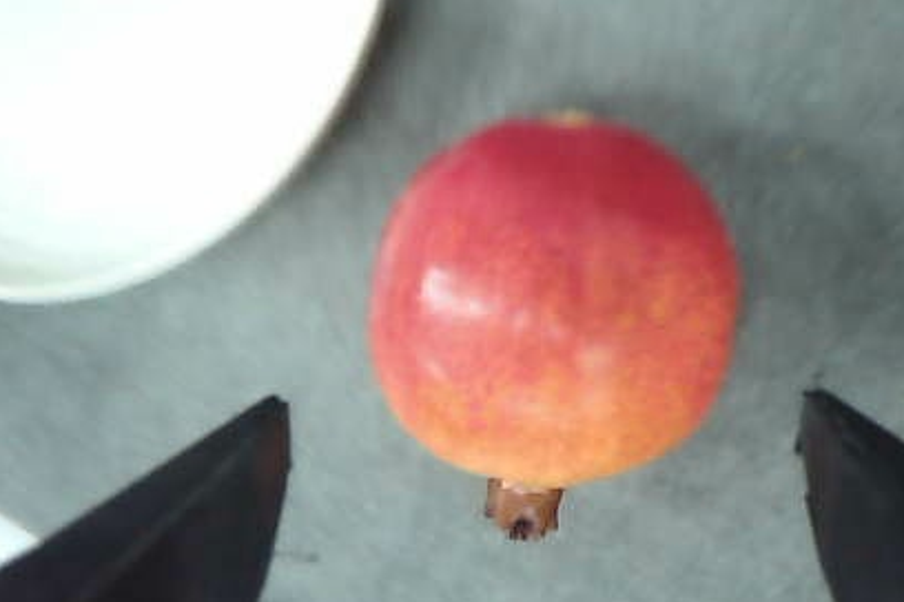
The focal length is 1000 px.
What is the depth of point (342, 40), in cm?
26.9
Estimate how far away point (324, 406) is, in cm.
26.8
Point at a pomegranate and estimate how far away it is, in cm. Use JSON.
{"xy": [555, 302], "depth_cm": 17.7}
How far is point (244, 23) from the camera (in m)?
0.29
